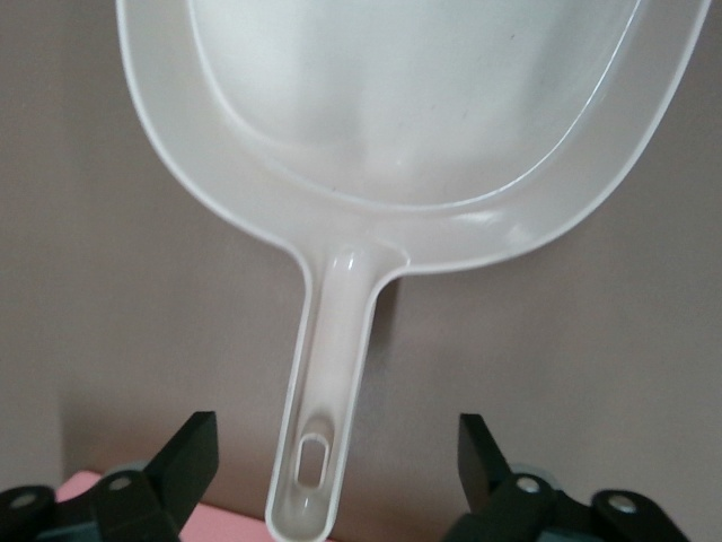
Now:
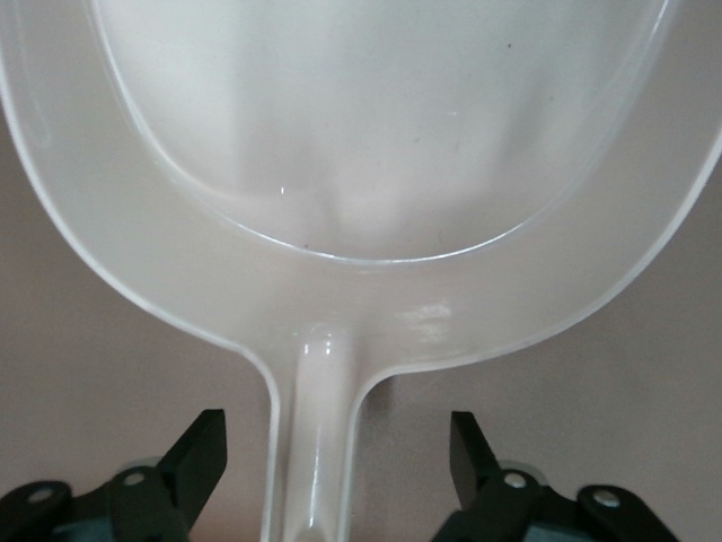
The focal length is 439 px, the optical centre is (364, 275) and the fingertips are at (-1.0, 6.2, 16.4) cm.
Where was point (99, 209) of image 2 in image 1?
[181, 131]
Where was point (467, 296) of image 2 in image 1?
[463, 231]
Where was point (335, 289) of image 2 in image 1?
[358, 223]
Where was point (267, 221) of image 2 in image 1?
[305, 167]
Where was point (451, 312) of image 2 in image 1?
[451, 243]
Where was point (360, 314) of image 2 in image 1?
[377, 238]
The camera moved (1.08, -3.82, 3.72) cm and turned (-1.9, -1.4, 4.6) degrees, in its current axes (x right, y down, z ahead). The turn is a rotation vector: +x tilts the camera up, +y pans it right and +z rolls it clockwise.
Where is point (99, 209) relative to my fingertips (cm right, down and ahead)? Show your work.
In image 1: (181, 131)
Lens distortion: small
Without the rotation = (181, 131) rotated by (1.9, 1.4, -4.6) degrees = (180, 131)
Shift in x = 180 - 99 = 81 px
Pixels from centre = 180 - 364 = -184 px
Depth = (focal length * move right - pixels from centre * move ahead) / shift = (439 * 1.08 - (-184) * 3.72) / 81 = (474.12 - (-684.48)) / 81 = 1158.6 / 81 = 14.3 cm
Right of the camera = (x - centre x) * depth / focal length = (99 - 364) * 14.3 / 439 = -8.6 cm
Down from the camera = (y - centre y) * depth / focal length = (209 - 275) * 14.3 / 439 = -2.1 cm
From the fingertips = (right, down, depth) - fingertips = (-8.6, -2.1, 14.3) - (-1.0, 6.2, 16.4) = (-7.6, -8.3, -2.1) cm
Between the fingers? no
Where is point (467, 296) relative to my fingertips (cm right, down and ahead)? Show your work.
In image 1: (463, 231)
Lens distortion: small
Without the rotation = (463, 231) rotated by (1.9, 1.4, -4.6) degrees = (470, 208)
Shift in y = 208 - 296 = -88 px
Pixels from centre = 208 - 275 = -67 px
Depth = (focal length * move down - pixels from centre * move ahead) / shift = (439 * (-3.82) - (-67) * 3.72) / (-88) = (-1676.98 - (-249.24)) / (-88) = -1427.74 / (-88) = 16.2 cm
Right of the camera = (x - centre x) * depth / focal length = (467 - 364) * 16.2 / 439 = 3.8 cm
Down from the camera = (y - centre y) * depth / focal length = (296 - 275) * 16.2 / 439 = 0.8 cm
From the fingertips = (right, down, depth) - fingertips = (3.8, 0.8, 16.2) - (-1.0, 6.2, 16.4) = (4.8, -5.4, -0.2) cm
Between the fingers? no
